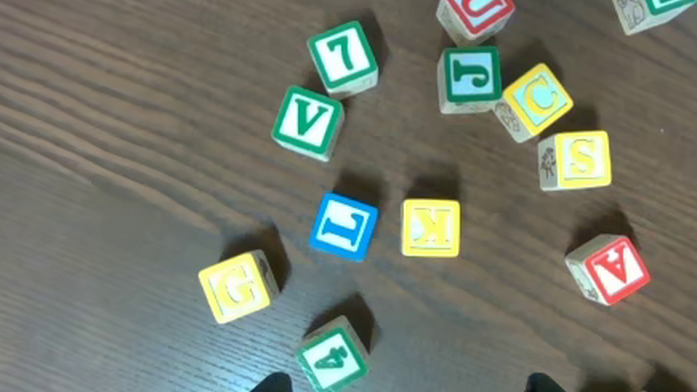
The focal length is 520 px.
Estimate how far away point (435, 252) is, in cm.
27.9
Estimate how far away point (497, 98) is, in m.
0.279
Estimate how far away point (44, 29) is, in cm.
29.6
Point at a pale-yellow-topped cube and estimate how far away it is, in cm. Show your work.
Location: (428, 213)
Edges: (402, 228), (459, 228)
Apparent size = 459 − 402 = 57 px
Actual size ≈ 3.0 cm
Distance from the camera = focal length × actual size ÷ apparent size = 520 × 3.0 ÷ 57 = 27.4 cm
